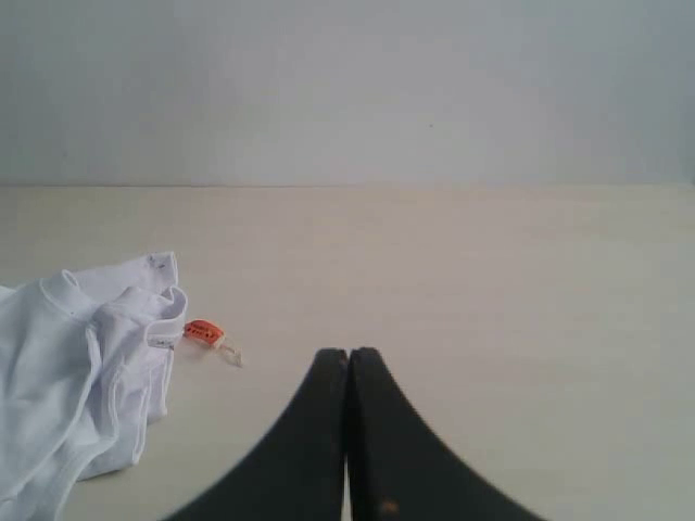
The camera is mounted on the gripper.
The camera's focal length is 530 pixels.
What's the distance from my viewpoint to the point at (123, 369) (centimetres)?
38.2
Tell me if the white T-shirt @ (75, 357) is beyond 72 cm from the camera. Write 1 for yes and 0 for no.
0
From the camera, how far is the point at (338, 212) (centimetres)?
61.7
Give me the range from the camera to the point at (487, 457). (in centimetres)
32.7
Length of the straight line joining the orange neck tag @ (202, 331) and the white T-shirt @ (75, 357) (centimetres)?
9.0
